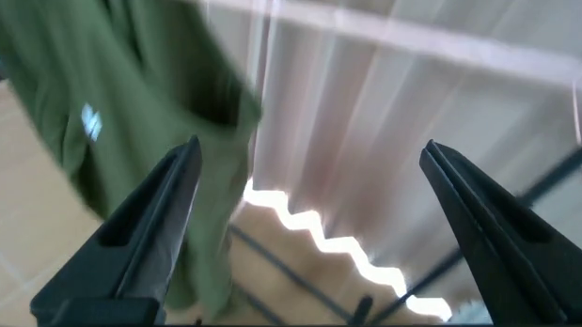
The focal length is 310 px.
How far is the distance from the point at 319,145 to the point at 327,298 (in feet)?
1.69

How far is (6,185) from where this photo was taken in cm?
113.3

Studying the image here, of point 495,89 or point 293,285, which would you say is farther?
point 293,285

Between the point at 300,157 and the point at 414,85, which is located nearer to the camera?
the point at 414,85

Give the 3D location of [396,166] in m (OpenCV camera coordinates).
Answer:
(0.290, 0.009, 0.848)

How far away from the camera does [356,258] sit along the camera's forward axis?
112.2 cm

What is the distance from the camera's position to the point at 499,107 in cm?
63.1

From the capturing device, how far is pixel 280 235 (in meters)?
1.13

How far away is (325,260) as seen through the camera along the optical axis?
109.7cm

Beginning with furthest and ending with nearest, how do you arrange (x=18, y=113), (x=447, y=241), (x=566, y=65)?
1. (x=18, y=113)
2. (x=447, y=241)
3. (x=566, y=65)

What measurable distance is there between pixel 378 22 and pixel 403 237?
71.0cm

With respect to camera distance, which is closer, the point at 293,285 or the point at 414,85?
the point at 414,85

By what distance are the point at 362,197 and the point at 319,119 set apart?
0.31m

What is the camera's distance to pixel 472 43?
0.57 metres

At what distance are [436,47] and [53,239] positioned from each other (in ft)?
4.24

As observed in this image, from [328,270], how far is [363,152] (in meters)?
0.46

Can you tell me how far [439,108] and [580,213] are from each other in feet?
1.35

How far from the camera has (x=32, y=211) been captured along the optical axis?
1.09 meters

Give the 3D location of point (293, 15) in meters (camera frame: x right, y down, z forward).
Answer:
(0.005, -0.334, 0.687)

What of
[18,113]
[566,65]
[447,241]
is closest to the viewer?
[566,65]

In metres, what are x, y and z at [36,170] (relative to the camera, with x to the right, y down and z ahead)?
(-1.004, 0.028, 1.184)

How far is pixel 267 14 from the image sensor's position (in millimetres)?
729

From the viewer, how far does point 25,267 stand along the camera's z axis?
38.38 inches
